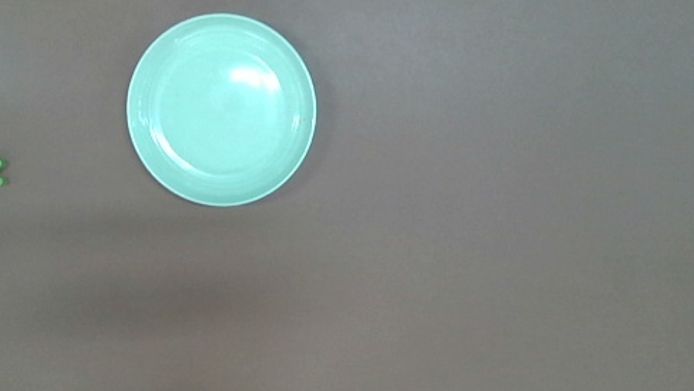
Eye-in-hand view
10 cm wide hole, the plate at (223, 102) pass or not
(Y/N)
N
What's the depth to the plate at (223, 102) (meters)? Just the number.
0.601
